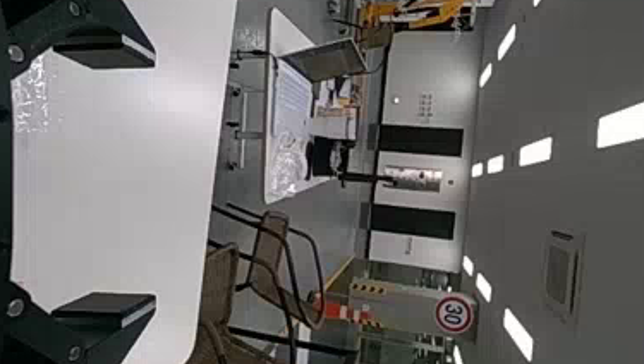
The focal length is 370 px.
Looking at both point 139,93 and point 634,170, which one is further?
point 634,170

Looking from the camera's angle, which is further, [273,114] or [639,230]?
[639,230]

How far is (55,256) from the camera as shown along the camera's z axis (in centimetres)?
37.7

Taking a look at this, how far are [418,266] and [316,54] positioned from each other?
32.254 ft

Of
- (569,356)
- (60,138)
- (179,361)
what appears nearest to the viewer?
(60,138)

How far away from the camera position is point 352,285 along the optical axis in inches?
318.48

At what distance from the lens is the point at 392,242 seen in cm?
1037.1

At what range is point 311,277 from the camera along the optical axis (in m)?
5.374

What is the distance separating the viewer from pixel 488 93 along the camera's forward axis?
8774 mm

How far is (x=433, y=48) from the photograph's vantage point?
9.990 metres

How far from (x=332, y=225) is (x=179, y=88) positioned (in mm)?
5812

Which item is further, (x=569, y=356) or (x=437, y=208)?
(x=437, y=208)

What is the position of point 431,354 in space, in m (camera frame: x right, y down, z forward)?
(2.938, 4.625, 9.948)

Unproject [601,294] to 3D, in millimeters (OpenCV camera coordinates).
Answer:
(2244, 904, 2953)

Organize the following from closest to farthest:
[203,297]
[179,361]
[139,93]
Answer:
[139,93]
[179,361]
[203,297]

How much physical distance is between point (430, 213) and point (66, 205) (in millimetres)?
10280

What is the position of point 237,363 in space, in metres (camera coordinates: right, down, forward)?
(-0.337, 0.726, 1.496)

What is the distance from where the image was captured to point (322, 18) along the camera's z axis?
4099 millimetres

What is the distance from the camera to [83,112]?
1.279 ft

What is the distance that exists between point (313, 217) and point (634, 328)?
3481 millimetres

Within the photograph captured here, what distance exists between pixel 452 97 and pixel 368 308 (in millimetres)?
5922

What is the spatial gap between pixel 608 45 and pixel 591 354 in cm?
267.8

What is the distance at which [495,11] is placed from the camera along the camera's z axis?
8.658m
